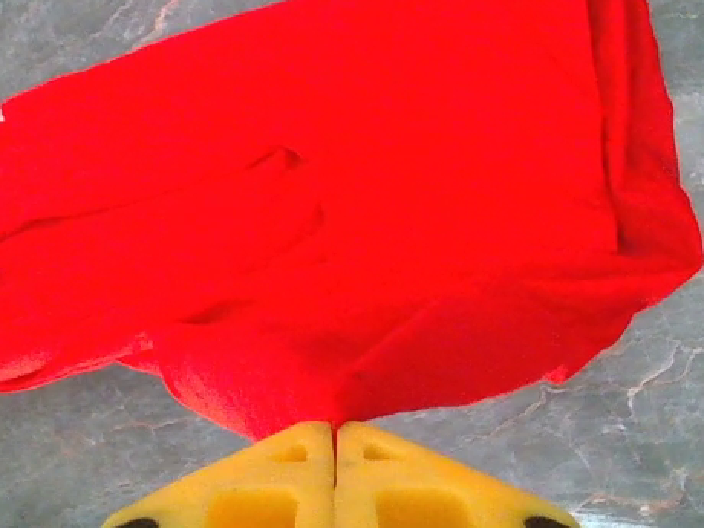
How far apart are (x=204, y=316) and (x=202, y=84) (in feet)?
0.51

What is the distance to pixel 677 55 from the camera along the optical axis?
0.34 metres

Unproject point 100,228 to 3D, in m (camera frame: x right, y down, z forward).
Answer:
(-0.184, -0.026, 0.431)

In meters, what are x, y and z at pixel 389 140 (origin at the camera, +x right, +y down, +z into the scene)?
(0.022, -0.074, 0.353)

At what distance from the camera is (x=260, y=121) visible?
37.7 centimetres

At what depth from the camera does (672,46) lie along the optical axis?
1.134ft

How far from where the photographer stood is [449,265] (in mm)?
339

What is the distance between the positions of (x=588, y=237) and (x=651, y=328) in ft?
0.23

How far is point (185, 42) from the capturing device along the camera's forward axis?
0.41 meters

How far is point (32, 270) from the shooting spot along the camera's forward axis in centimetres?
44.8

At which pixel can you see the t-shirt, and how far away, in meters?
[346,201], 0.359 meters

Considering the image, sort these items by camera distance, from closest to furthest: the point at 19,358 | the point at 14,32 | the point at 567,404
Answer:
the point at 567,404 → the point at 19,358 → the point at 14,32

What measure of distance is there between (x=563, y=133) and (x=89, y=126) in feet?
1.07

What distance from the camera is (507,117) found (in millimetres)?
335

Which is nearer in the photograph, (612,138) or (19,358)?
(612,138)

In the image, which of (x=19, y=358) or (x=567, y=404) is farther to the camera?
(x=19, y=358)

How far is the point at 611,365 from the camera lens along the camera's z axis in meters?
0.36

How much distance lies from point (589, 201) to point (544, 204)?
25mm
